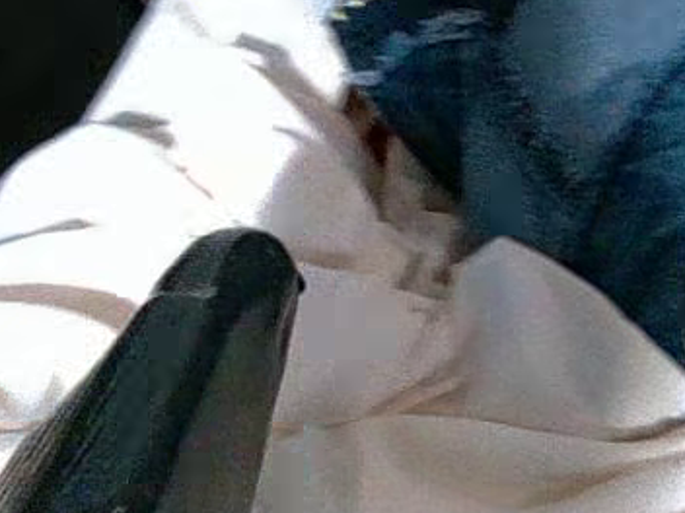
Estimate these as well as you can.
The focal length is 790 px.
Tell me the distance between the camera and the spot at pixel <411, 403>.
15.9 centimeters
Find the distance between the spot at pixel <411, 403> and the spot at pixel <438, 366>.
1.0 centimeters
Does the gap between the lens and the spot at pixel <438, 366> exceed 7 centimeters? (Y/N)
Y
